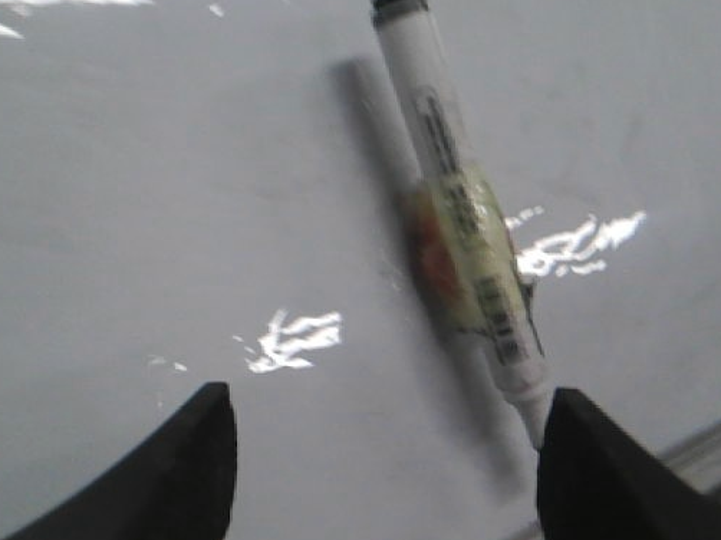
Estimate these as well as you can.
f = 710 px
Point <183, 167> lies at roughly 17.7 centimeters from the camera.
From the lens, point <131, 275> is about 17.2 centimeters away.
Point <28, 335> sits 16.4 centimeters from the camera.
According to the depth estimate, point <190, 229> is 17.7 centimeters from the camera.
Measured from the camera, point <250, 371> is 18.1 centimeters away.
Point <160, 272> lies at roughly 17.5 centimeters from the camera.
